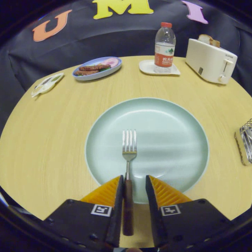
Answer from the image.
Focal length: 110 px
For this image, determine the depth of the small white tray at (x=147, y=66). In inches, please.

approx. 14.5in

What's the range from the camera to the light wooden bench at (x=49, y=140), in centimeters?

approx. 21.4cm

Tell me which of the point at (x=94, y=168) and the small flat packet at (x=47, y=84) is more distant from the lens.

the small flat packet at (x=47, y=84)

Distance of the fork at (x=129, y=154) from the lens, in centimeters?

approx. 17.4cm

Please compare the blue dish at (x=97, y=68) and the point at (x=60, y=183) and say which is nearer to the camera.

the point at (x=60, y=183)

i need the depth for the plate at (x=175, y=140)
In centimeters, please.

approx. 18.3cm

